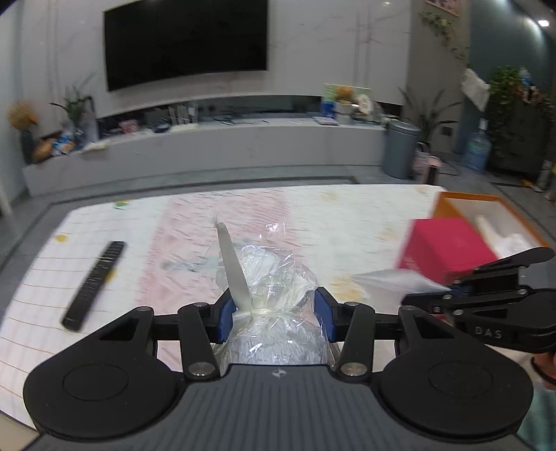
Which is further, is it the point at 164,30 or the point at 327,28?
the point at 327,28

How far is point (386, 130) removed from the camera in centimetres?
166.0

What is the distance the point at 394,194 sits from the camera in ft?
2.15

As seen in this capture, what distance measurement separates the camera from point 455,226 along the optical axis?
0.34 meters

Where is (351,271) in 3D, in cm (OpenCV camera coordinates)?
(12.2, 6.6, 42.5)

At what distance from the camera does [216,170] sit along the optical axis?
1.74 m

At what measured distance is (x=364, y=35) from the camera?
1.44 metres

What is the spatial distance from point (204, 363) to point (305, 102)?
2.01m

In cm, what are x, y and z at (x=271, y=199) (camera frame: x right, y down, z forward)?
(-1.8, -7.9, 61.4)

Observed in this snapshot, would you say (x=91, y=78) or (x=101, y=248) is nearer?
(x=101, y=248)

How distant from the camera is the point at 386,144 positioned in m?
1.69

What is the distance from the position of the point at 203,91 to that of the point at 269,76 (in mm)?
484

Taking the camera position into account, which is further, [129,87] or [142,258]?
[129,87]

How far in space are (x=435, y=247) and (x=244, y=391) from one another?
0.33 metres

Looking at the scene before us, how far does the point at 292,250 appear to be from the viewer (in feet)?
1.53

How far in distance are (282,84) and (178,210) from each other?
1500 mm

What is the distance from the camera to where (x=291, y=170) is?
175.1 cm

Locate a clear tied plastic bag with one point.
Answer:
(275,281)
